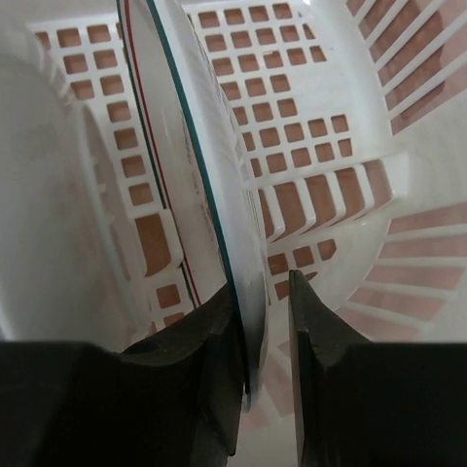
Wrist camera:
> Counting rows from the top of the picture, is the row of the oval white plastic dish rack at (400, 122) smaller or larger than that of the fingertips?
smaller
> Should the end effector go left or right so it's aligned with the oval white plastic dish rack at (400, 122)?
right
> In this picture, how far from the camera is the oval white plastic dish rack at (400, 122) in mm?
302 mm
